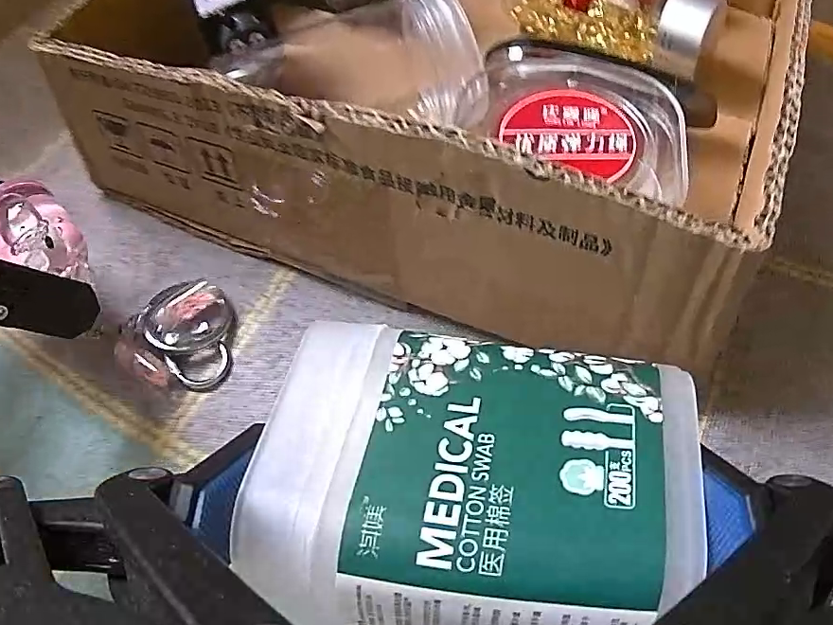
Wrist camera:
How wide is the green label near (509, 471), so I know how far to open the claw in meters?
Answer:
0.044m
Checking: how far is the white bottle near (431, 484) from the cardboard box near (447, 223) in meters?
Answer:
0.102m
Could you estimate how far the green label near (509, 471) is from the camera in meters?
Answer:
0.099m
